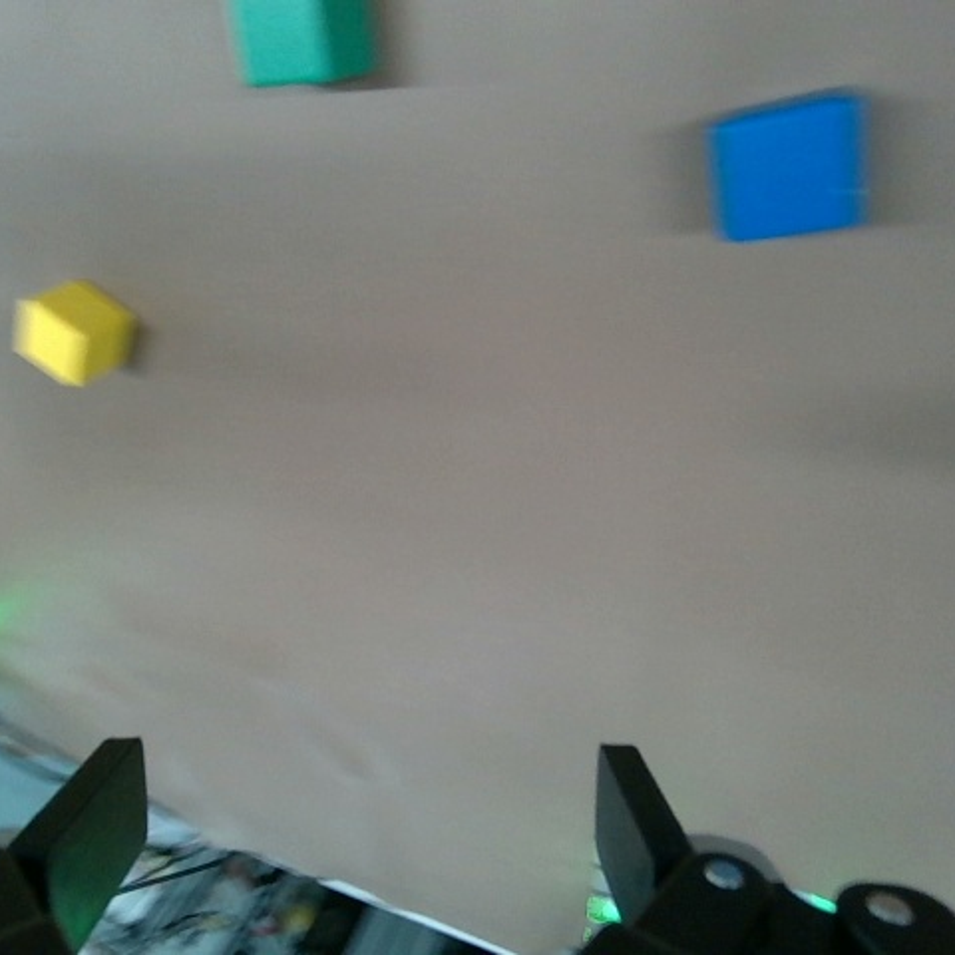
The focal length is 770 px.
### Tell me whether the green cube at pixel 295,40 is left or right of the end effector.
left

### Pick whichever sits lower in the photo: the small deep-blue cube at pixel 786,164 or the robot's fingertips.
The robot's fingertips

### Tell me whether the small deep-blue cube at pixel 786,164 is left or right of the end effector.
right

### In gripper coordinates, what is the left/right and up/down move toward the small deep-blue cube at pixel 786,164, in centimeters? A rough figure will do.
15 right and 17 up

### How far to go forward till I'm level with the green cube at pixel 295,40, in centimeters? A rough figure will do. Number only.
22

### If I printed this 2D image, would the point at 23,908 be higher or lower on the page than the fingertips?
Lower

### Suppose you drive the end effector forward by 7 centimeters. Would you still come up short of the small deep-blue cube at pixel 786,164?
Yep

